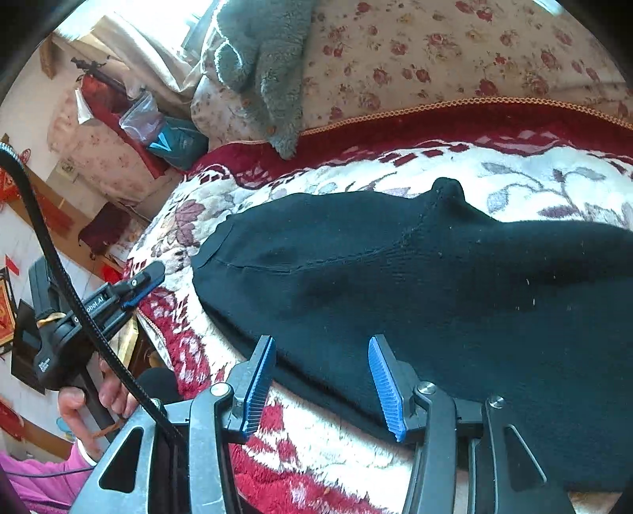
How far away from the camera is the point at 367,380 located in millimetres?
116

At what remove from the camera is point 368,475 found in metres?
0.095

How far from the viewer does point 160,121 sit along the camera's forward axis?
26.78 inches

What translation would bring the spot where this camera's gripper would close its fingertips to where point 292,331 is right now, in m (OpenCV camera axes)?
(-0.018, -0.003, 0.028)

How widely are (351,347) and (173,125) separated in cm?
112.9

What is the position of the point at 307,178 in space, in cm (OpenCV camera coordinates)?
(-1.6, -15.3, 34.3)

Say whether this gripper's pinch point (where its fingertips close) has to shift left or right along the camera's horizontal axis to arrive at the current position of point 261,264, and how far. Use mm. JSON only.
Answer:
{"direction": "left", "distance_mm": 49}

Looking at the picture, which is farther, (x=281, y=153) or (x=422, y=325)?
(x=281, y=153)

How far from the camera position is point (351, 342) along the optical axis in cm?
13.4

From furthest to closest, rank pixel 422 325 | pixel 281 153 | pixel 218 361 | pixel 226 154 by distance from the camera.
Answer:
pixel 226 154 → pixel 281 153 → pixel 218 361 → pixel 422 325

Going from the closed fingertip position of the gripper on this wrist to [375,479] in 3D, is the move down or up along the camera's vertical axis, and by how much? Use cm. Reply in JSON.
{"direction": "down", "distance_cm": 6.6}

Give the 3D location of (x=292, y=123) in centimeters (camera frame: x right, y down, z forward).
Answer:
(-5.1, -30.2, 39.6)

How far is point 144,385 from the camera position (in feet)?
0.945

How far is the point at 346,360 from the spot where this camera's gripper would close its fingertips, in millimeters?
16

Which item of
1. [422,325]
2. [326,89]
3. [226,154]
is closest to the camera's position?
[422,325]

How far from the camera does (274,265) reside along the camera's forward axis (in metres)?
0.191

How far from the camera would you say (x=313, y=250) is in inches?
6.87

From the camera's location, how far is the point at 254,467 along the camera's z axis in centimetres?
13.7

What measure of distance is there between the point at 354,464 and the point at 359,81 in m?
0.454

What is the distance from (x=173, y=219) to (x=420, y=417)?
2.033ft

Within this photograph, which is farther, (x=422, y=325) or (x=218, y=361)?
(x=218, y=361)

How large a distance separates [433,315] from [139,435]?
0.136 metres

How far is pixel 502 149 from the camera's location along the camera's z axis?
160mm

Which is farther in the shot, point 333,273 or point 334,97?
point 334,97

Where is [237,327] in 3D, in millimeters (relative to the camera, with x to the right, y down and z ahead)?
(-66, 39, 188)

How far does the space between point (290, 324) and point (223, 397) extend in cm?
9.3

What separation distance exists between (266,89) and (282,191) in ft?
0.731
